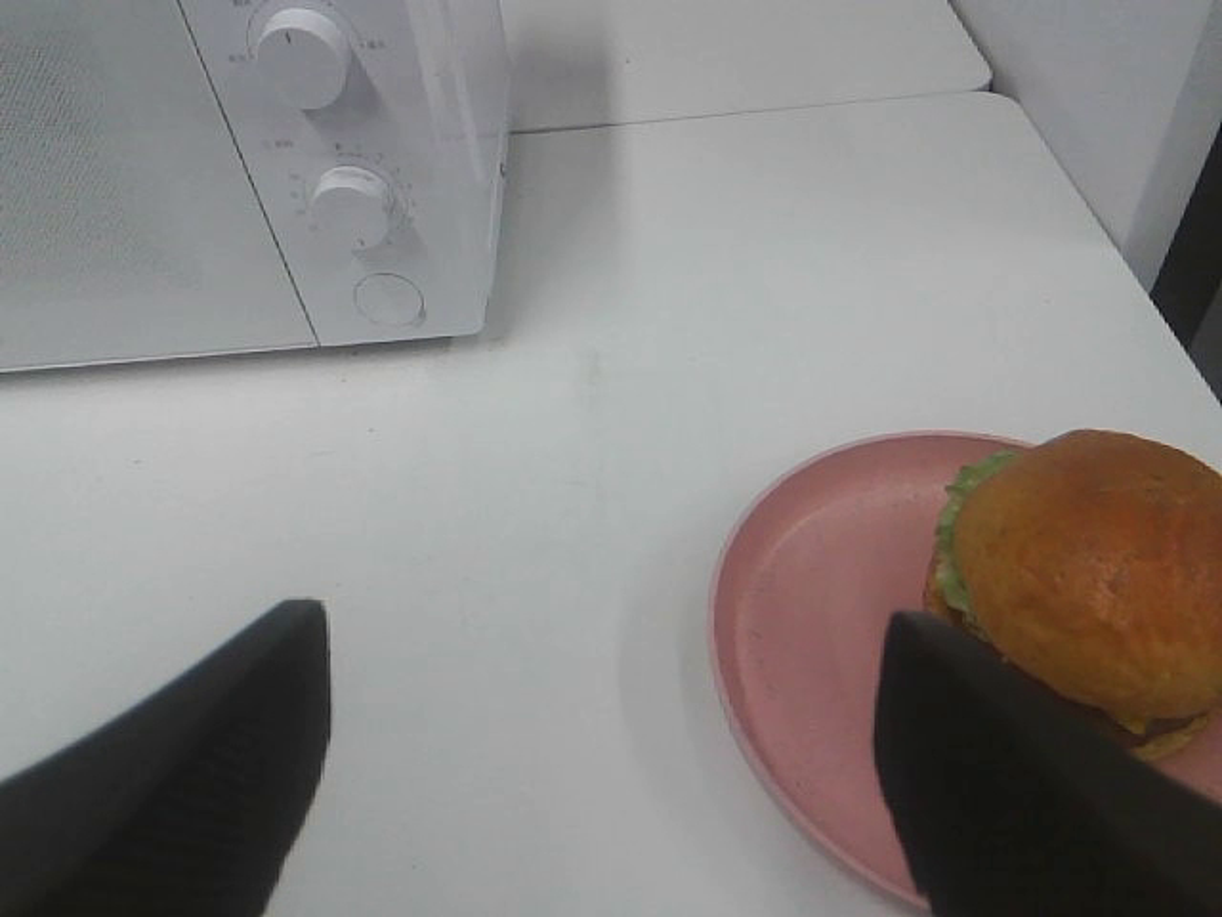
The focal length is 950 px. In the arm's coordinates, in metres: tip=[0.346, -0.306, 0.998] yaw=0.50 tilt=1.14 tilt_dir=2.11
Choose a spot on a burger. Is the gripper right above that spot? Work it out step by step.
Burger: pixel (1091, 574)
Where the gripper would land: below the picture
Offset right in the picture ~ 0.134 m
Offset up in the picture ~ 0.103 m
Picture right, in the arm's axes = (cos(yaw), sin(yaw)) = (cos(0.50), sin(0.50)) = (0.878, 0.479)
Picture up, in the arm's axes = (-sin(yaw), cos(yaw)) = (-0.479, 0.878)
Move = offset right * picture right + offset up * picture up = 0.134 * (0.878, 0.479) + 0.103 * (-0.479, 0.878) = (0.068, 0.155) m
Goal = tip + move = (0.346, -0.306) + (0.068, 0.155) = (0.414, -0.151) m
Distance to move = sqrt(0.068**2 + 0.155**2) = 0.169 m
Lined up (within 0.02 m)? 0.169 >= 0.02, so no
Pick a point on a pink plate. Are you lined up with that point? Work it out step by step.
Pink plate: pixel (820, 633)
Where the gripper would land: below the picture
Offset right in the picture ~ 0.071 m
Offset up in the picture ~ 0.148 m
Picture right, in the arm's axes = (cos(yaw), sin(yaw)) = (cos(0.50), sin(0.50)) = (0.878, 0.479)
Picture up, in the arm's axes = (-sin(yaw), cos(yaw)) = (-0.479, 0.878)
Move = offset right * picture right + offset up * picture up = 0.071 * (0.878, 0.479) + 0.148 * (-0.479, 0.878) = (-0.009, 0.164) m
Goal = tip + move = (0.346, -0.306) + (-0.009, 0.164) = (0.337, -0.142) m
Distance to move = sqrt((-0.009)**2 + 0.164**2) = 0.164 m
Lined up (within 0.02 m)? 0.164 >= 0.02, so no
